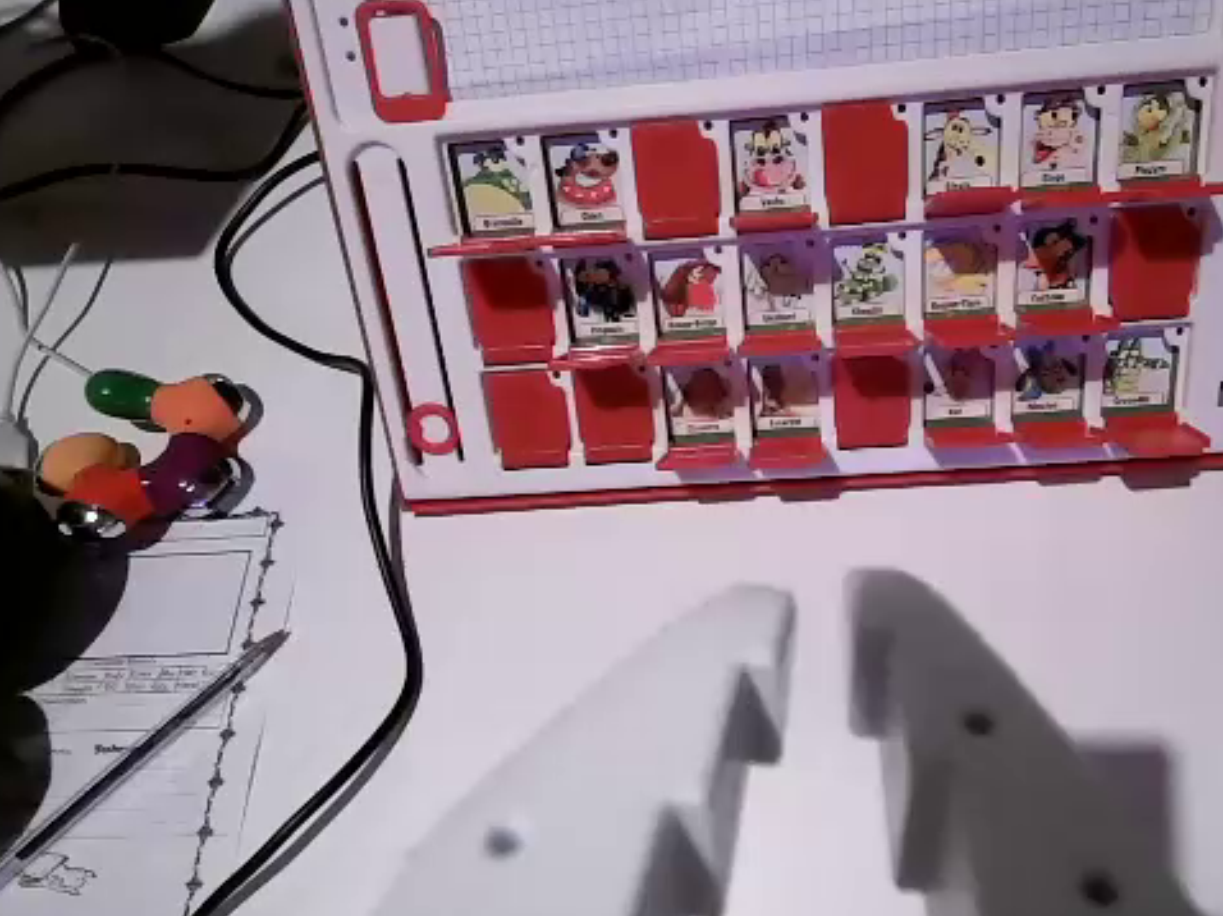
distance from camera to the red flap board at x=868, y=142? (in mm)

288

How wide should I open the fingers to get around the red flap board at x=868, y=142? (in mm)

27

